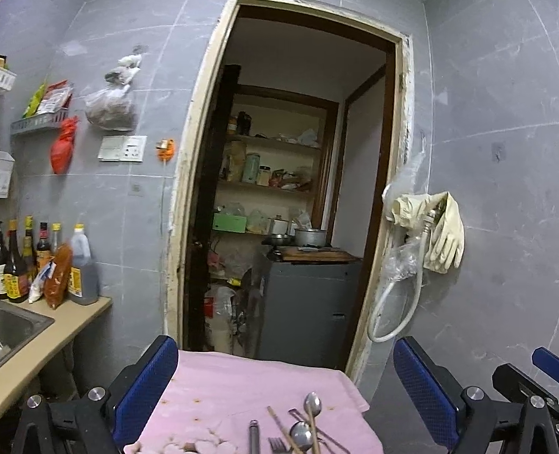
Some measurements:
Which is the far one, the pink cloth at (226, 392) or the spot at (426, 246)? That's the spot at (426, 246).
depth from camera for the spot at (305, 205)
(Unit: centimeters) The camera is 214.2 cm from the spot at (305, 205).
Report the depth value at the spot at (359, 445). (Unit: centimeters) Depth: 31.8 cm.
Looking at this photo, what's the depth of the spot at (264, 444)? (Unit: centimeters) I'd say 31.2 cm.
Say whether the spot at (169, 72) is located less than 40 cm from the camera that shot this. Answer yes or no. No
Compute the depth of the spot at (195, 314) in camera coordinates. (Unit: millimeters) It's roughly 1567 mm from the lens.
